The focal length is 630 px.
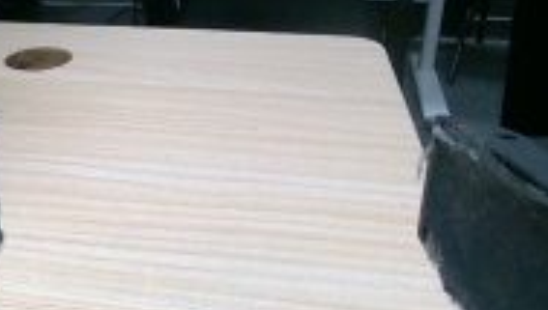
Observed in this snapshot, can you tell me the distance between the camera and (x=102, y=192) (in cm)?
29.0

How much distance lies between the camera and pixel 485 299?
90 mm

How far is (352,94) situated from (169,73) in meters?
0.120

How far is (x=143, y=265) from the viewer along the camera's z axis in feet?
0.811

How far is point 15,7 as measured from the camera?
2.082 metres

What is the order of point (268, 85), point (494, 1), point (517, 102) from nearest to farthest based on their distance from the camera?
point (268, 85) → point (517, 102) → point (494, 1)

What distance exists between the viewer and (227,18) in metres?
1.249

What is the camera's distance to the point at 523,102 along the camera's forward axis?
129.4 centimetres

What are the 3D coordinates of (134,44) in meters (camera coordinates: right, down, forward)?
(-0.108, -0.085, 0.474)

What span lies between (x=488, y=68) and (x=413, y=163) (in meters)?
1.993

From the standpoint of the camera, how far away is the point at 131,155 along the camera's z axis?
32.3 centimetres

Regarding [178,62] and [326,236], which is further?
[178,62]

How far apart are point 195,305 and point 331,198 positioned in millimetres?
96

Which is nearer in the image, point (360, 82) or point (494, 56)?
point (360, 82)

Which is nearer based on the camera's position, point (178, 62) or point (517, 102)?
point (178, 62)

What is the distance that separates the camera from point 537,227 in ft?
0.261

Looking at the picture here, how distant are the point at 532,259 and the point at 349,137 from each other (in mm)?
279

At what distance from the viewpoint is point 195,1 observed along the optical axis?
134.6 cm

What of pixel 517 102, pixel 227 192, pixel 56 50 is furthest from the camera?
pixel 517 102

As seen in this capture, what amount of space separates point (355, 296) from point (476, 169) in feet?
0.531

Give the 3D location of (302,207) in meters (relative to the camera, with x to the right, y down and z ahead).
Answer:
(0.011, 0.023, 0.293)

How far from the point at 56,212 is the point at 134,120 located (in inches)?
3.90

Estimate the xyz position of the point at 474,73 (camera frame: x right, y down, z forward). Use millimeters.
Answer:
(627, -267, 2169)
